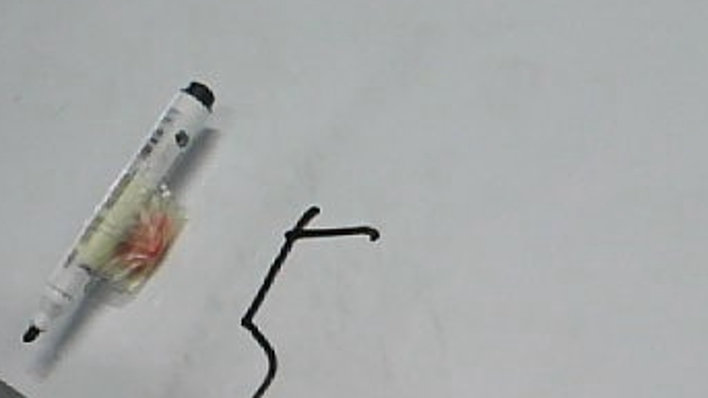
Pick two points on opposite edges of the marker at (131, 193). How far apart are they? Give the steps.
Real size ~ 13.6 cm
Opposite edges: (30, 341), (206, 86)
Apparent size = sqrt((206 - 30)**2 + (341 - 86)**2) = 310 px
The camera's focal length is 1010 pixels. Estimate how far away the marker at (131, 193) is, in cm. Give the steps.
Depth = focal length * real size / apparent size = 1010 * 13.6 / 310 = 44.3 cm
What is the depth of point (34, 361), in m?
0.45
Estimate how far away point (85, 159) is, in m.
0.49
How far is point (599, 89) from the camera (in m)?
0.35
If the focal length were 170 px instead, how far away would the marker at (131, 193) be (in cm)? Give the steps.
Depth = focal length * real size / apparent size = 170 * 13.6 / 310 = 7.5 cm
